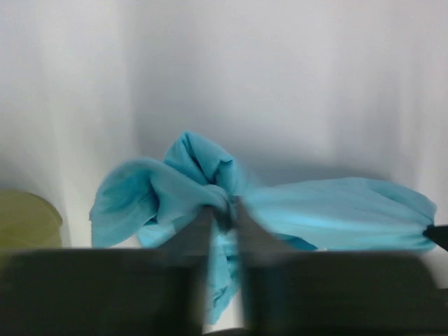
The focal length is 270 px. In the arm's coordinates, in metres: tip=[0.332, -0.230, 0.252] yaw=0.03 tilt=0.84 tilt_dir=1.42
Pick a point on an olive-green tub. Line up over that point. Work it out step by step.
Olive-green tub: at (24, 220)
Going straight down, the gripper lands at: (191, 172)
Error right in the image ≈ -0.179 m
Error up in the image ≈ -0.042 m
Image right, in the arm's axes = (cos(yaw), sin(yaw)) = (cos(0.03), sin(0.03)) = (1.000, 0.030)
Image up, in the arm's axes = (-sin(yaw), cos(yaw)) = (-0.030, 1.000)
Move = error right × image right + error up × image up = -0.179 × (1.000, 0.030) + (-0.042) × (-0.030, 1.000) = (-0.178, -0.047) m
Target = tip + move = (0.332, -0.230) + (-0.178, -0.047) = (0.154, -0.277) m
Distance to move = √((-0.178)² + (-0.047)²) = 0.184 m
Lined up before the move (within 0.02 m)? 0.184 ≥ 0.02, so no
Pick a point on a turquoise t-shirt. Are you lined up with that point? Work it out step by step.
Turquoise t-shirt: at (336, 210)
Going straight down, the gripper lands at: (191, 172)
Error right in the image ≈ 0.178 m
Error up in the image ≈ -0.046 m
Image right, in the arm's axes = (cos(yaw), sin(yaw)) = (cos(0.03), sin(0.03)) = (1.000, 0.030)
Image up, in the arm's axes = (-sin(yaw), cos(yaw)) = (-0.030, 1.000)
Move = error right × image right + error up × image up = 0.178 × (1.000, 0.030) + (-0.046) × (-0.030, 1.000) = (0.179, -0.041) m
Target = tip + move = (0.332, -0.230) + (0.179, -0.041) = (0.511, -0.271) m
Distance to move = √(0.179² + (-0.041)²) = 0.184 m
Lined up (within 0.02 m)? 0.184 ≥ 0.02, so no
